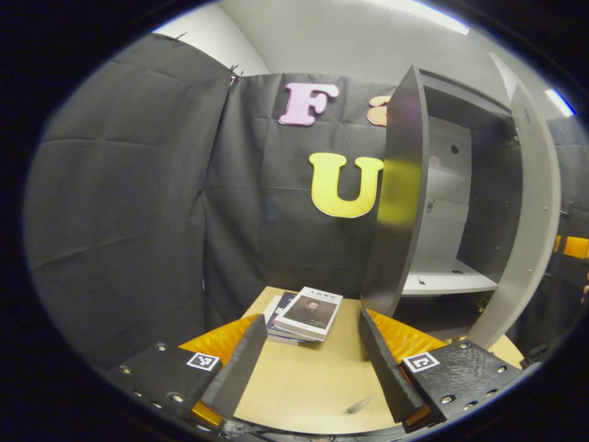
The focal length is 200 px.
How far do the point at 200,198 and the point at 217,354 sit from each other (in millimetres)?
1036

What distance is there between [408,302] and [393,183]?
1.729 ft

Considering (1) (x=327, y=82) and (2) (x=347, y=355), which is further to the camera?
(1) (x=327, y=82)

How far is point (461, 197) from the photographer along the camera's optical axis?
585 millimetres

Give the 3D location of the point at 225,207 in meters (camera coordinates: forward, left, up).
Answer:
(0.994, 0.367, 0.083)

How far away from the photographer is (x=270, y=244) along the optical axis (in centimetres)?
98.4

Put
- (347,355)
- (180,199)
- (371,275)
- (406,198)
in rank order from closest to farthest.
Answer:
1. (406,198)
2. (347,355)
3. (371,275)
4. (180,199)

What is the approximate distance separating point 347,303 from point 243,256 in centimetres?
60.3

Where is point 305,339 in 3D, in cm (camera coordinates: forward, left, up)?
(54.2, -2.8, -44.4)

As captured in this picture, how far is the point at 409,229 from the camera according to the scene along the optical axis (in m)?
0.385

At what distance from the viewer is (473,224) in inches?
21.25

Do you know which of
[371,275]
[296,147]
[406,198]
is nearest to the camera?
[406,198]

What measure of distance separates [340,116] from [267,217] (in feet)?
2.416

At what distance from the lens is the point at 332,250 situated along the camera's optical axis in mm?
929

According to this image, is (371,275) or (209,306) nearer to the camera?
(371,275)

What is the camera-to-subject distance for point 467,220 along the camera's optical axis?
58.5 centimetres

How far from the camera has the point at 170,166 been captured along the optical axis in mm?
737

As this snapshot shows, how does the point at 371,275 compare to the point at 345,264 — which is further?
the point at 345,264

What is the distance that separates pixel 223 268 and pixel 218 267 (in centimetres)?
3.5

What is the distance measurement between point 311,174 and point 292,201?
7.12 inches

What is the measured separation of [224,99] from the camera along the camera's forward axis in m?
0.935

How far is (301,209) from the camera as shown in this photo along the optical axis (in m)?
0.945

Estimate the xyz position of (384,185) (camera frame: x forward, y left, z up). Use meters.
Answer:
(0.676, -0.337, 0.157)
